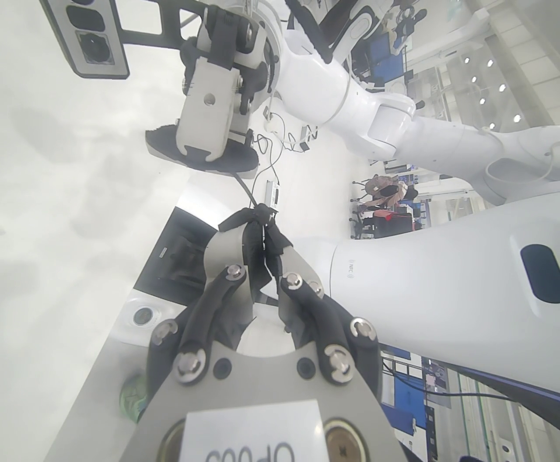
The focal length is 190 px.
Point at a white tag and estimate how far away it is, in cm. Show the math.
Position in the image: (285, 432)
Endpoints: (184, 430), (323, 430)
Size in pixels = 323 - 184 = 139 px
Real size ≈ 3.5 cm
Depth = focal length * real size / size in pixels = 190 * 3.5 / 139 = 4.8 cm
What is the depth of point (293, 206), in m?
2.089
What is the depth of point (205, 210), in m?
0.807
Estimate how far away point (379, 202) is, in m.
3.779
